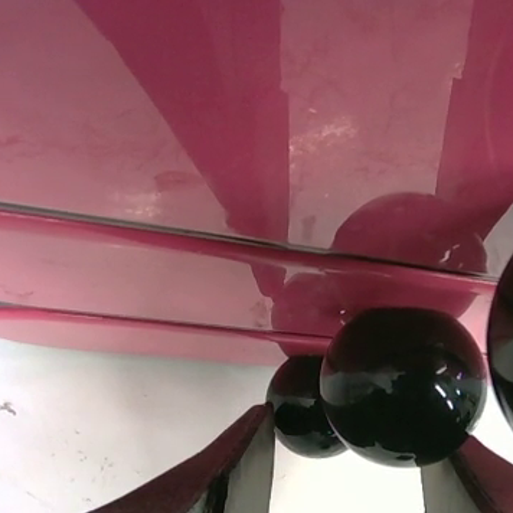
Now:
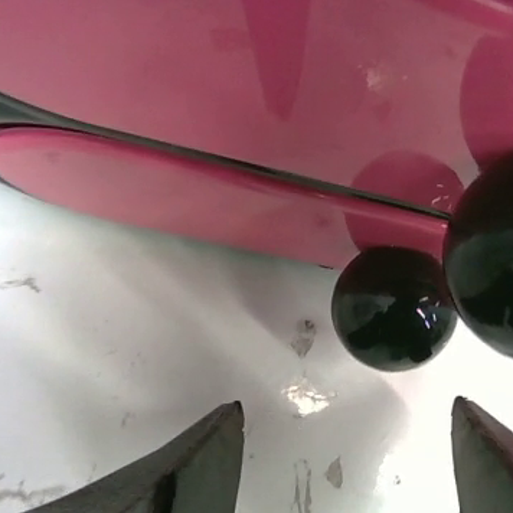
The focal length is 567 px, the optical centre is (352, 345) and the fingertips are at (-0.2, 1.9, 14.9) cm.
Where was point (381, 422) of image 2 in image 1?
[325, 497]
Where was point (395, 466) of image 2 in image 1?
out of view
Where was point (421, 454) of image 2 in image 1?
out of view
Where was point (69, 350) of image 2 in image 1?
[45, 461]
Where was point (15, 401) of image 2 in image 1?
out of view
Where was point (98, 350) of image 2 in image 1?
[71, 459]
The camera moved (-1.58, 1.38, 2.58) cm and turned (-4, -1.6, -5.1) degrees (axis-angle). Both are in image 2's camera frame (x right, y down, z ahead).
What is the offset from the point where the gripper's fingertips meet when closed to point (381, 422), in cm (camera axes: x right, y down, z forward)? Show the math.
Same point in image 1: (325, 497)
Lens distortion: small
Corrected for the turn = (325, 497) rotated by (4, 1.6, 5.1) degrees = (330, 453)
Shift in x = 330 − 381 = -51 px
Pixels from centre = 330 − 352 = -22 px
Depth = (focal length × move right − pixels from centre × move ahead) ÷ shift = (567 × (-1.58) − (-22) × 2.58) ÷ (-51) = (-895.86 − (-56.76)) ÷ (-51) = -839.1 ÷ (-51) = 16.5 cm
Right of the camera = (x − centre x) × depth ÷ focal length = (381 − 352) × 16.5 ÷ 567 = 0.8 cm
Down from the camera = (y − centre y) × depth ÷ focal length = (422 − 345) × 16.5 ÷ 567 = 2.2 cm
From the fingertips = (right, down, depth) − fingertips = (0.8, 2.2, 16.5) − (-0.2, 1.9, 14.9) = (1.0, 0.3, 1.6) cm
Between the fingers? maybe
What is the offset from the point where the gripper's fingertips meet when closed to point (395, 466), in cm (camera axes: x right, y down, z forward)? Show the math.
Same point in image 1: out of view, so can't triangulate
Estimated depth ≈ 17.2 cm
Right of the camera = (x − centre x) × depth ÷ focal length = (395 − 352) × 17.2 ÷ 567 = 1.3 cm
Down from the camera = (y − centre y) × depth ÷ focal length = (466 − 345) × 17.2 ÷ 567 = 3.7 cm
From the fingertips = (right, down, depth) − fingertips = (1.3, 3.7, 17.2) − (-0.2, 1.9, 14.9) = (1.5, 1.8, 2.3) cm
Between the fingers? no
